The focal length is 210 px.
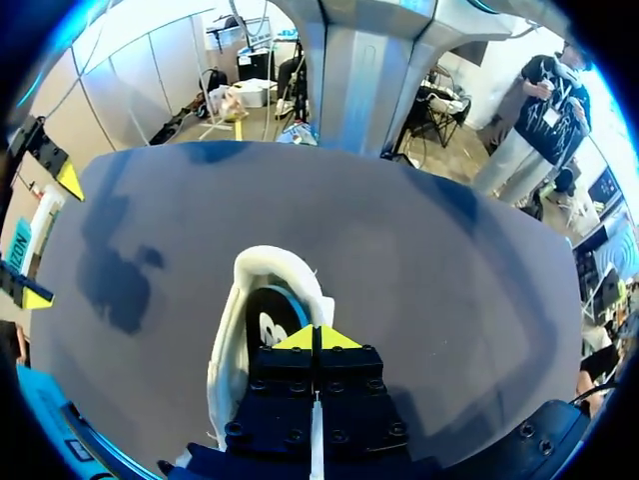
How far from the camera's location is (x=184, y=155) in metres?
0.33

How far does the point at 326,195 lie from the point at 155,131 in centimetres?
236.8

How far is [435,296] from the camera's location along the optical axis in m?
0.23

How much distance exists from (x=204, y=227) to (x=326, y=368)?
0.25 metres

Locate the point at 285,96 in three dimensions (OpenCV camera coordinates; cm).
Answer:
(-31.9, -143.2, 166.0)

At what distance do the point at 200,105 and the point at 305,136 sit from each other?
5.754 feet

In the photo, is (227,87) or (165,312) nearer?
(165,312)

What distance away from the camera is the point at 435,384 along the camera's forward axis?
177 mm

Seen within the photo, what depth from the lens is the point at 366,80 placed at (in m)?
0.41

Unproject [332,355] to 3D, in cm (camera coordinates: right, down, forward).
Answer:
(0.6, 4.5, 7.8)

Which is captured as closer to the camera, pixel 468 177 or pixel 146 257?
pixel 146 257

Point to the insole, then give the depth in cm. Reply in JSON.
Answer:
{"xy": [268, 322], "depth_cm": 13.0}

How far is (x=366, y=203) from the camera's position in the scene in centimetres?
28.4

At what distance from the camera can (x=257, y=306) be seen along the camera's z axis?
132 millimetres

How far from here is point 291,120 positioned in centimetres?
167.0

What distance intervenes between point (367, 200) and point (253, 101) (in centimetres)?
208.6

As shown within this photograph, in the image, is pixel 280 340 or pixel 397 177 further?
pixel 397 177

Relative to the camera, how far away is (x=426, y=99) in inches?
51.42
